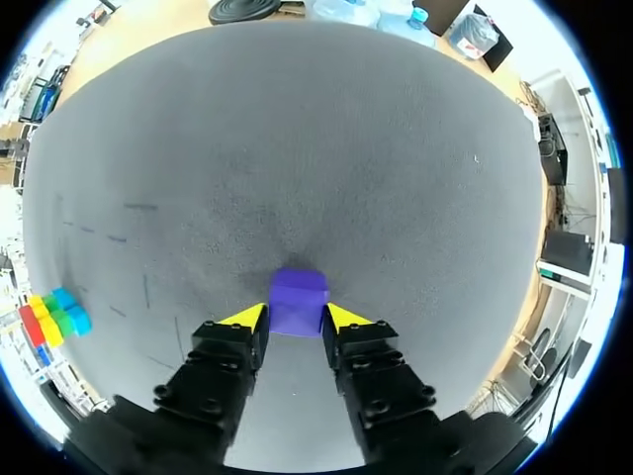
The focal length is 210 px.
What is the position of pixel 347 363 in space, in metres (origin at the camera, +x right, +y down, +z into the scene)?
(0.016, 0.049, 0.065)

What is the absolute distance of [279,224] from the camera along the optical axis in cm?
13.2

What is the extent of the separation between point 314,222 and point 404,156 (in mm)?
76

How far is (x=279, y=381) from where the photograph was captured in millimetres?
146

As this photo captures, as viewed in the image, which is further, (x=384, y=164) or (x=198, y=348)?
(x=384, y=164)

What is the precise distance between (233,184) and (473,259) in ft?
0.633

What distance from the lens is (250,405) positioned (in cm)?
15.2

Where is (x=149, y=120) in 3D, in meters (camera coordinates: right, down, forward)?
(-0.135, -0.097, 0.128)

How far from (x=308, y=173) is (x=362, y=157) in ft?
0.121

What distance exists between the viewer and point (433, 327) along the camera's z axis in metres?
0.135

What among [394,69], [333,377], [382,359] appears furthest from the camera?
[333,377]

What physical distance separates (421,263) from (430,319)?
0.168 ft

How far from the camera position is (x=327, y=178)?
0.128m

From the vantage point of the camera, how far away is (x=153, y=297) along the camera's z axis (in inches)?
5.63

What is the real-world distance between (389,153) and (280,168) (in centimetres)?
7.3

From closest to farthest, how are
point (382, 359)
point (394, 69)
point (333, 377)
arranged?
point (382, 359)
point (394, 69)
point (333, 377)

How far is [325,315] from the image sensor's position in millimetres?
93

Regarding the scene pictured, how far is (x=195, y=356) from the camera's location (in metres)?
0.064

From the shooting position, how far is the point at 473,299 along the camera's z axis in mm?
132

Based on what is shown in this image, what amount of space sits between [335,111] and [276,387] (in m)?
0.225

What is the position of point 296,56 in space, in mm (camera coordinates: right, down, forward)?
(-5, -132, 119)

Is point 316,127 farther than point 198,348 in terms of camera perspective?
Yes

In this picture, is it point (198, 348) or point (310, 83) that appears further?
point (310, 83)
